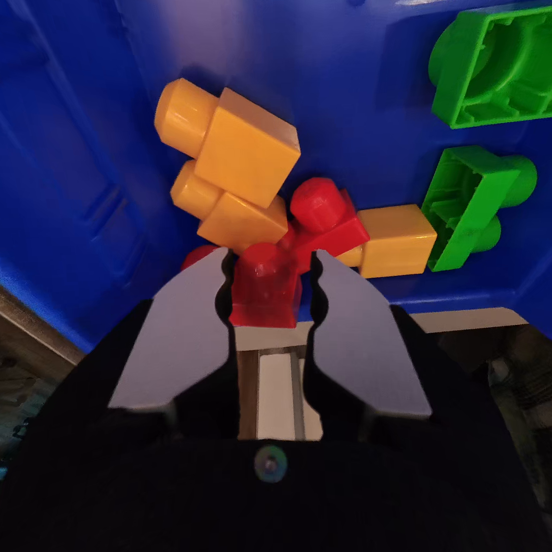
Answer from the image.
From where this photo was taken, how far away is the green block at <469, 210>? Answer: It's about 13.9 cm away.
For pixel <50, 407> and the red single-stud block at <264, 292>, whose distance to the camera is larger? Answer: The red single-stud block at <264, 292> is farther.
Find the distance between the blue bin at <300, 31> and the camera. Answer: I'd estimate 11.2 cm.
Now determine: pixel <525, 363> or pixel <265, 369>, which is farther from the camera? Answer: It's pixel <265, 369>.
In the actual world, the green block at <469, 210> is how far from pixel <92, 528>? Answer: About 17.2 cm.
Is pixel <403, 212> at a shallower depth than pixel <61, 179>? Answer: no
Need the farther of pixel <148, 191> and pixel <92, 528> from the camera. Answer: Pixel <148, 191> is further.
